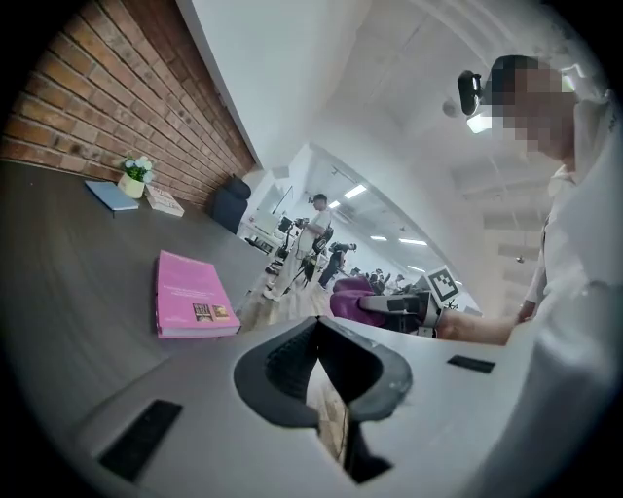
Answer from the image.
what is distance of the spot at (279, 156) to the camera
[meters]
1.597 m
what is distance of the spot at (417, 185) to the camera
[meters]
1.987 m
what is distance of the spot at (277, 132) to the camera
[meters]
1.242 m
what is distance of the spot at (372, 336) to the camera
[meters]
0.074 m
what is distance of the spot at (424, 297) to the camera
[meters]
0.206 m
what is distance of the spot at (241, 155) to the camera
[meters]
1.210 m
